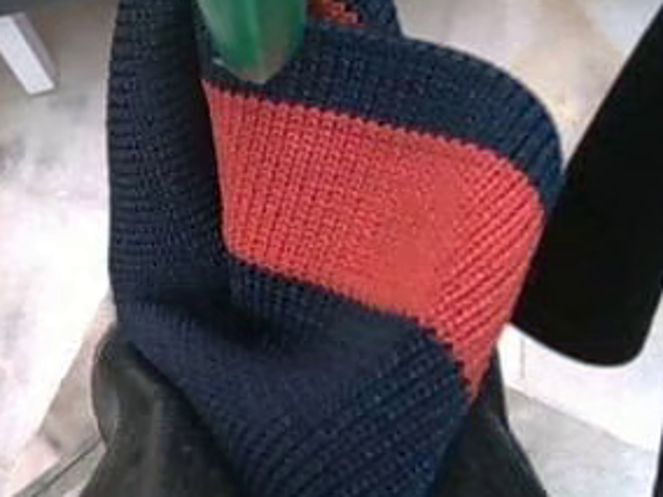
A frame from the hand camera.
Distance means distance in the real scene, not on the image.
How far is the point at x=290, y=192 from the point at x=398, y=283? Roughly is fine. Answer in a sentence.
The distance separating the point at x=290, y=192 and the point at x=398, y=283 is roughly 1 cm.
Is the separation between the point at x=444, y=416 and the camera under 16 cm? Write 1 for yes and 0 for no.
1
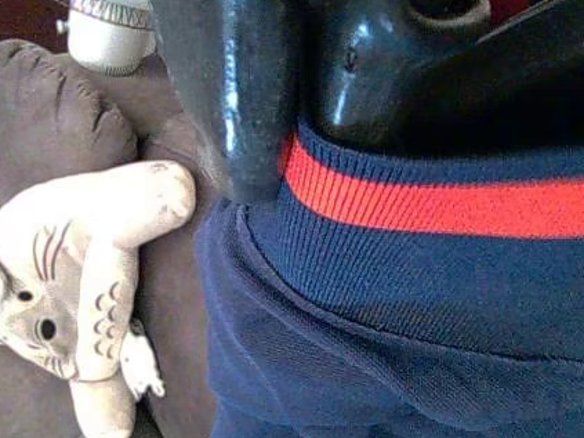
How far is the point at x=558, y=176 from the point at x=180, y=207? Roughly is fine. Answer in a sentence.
The distance separating the point at x=558, y=176 and the point at x=180, y=207 is roughly 56 cm.
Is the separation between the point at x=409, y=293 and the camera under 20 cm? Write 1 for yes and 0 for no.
1
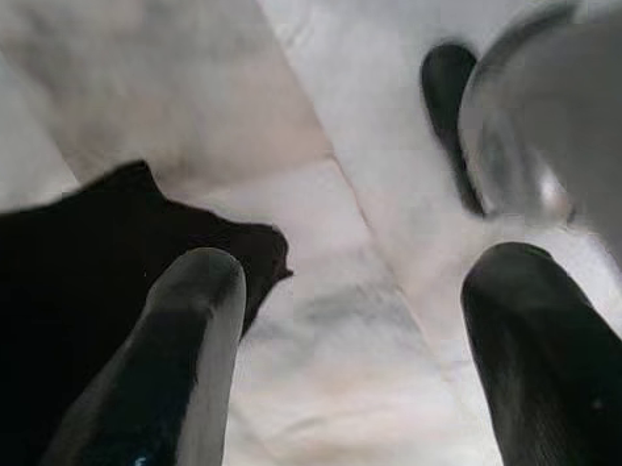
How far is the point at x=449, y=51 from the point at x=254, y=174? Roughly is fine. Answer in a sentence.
The distance separating the point at x=449, y=51 and the point at x=254, y=174 is roughly 25 cm.
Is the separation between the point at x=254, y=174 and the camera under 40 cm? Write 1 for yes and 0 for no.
0
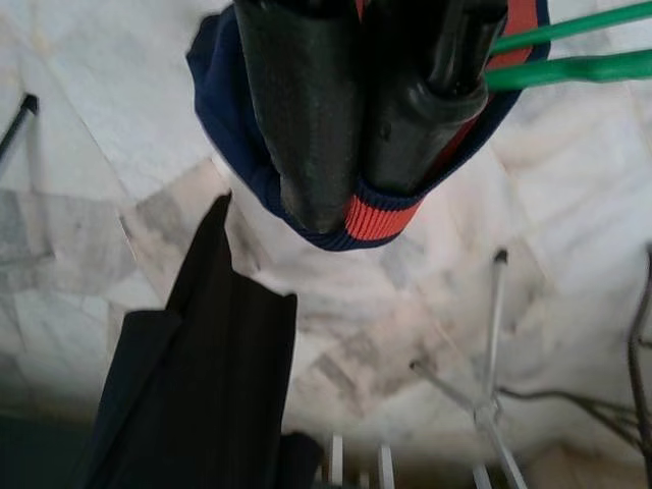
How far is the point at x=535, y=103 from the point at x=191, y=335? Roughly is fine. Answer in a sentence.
The distance separating the point at x=535, y=103 and the point at x=191, y=335 is roughly 77 cm.
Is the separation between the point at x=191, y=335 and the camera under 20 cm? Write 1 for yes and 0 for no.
0
